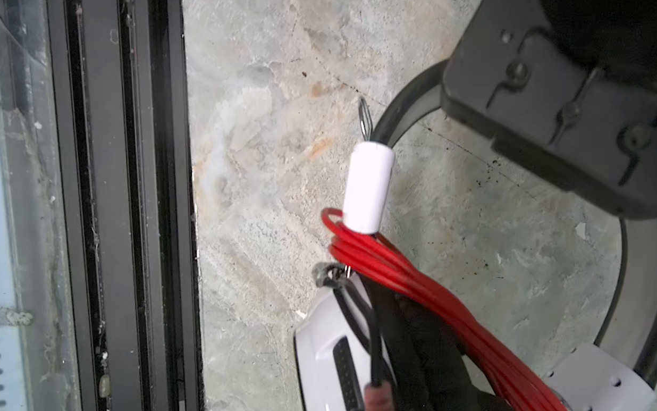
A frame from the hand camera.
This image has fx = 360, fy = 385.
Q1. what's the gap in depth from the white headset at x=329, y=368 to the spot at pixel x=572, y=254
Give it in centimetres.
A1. ~24.1 cm.

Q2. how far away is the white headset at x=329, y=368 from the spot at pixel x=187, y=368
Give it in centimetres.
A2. ~22.7 cm.

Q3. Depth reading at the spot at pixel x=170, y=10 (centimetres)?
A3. ~28.8 cm.

